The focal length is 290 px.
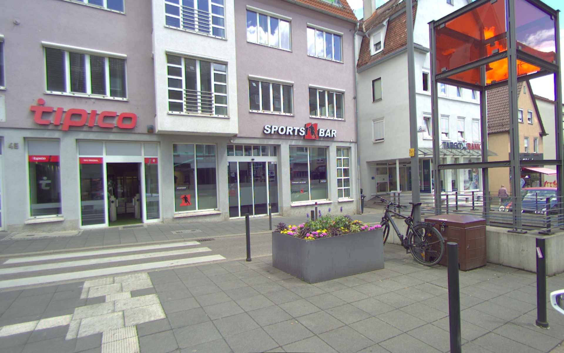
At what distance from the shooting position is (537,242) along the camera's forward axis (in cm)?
481

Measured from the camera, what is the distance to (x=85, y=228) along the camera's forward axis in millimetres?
9580

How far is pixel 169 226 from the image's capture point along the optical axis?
9.92 m

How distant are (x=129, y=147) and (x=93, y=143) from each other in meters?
1.14

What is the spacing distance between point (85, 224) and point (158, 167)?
3.02m

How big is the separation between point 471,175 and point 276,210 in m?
17.4

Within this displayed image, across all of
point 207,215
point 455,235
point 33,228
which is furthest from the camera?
point 207,215

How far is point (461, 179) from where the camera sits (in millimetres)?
21670

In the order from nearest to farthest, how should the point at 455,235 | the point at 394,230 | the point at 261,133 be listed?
1. the point at 455,235
2. the point at 394,230
3. the point at 261,133

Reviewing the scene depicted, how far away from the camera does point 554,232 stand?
504 centimetres

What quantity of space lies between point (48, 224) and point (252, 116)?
326 inches

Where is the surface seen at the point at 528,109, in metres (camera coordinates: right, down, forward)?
(23.77, -6.40, 28.08)

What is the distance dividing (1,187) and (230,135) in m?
7.63

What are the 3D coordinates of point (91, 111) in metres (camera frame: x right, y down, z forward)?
(-6.60, -2.20, 9.91)

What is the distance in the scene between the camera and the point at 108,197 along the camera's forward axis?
11.9 m

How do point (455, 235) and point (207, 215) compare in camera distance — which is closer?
point (455, 235)

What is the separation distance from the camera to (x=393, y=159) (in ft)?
75.5

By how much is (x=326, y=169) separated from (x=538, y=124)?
2723cm

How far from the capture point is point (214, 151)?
1236 centimetres

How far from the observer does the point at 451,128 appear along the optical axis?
69.2 feet

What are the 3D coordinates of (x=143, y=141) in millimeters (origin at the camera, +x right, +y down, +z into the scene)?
(-5318, -1328, 10935)

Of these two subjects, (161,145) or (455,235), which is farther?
(161,145)

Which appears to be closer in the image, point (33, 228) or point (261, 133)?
point (33, 228)
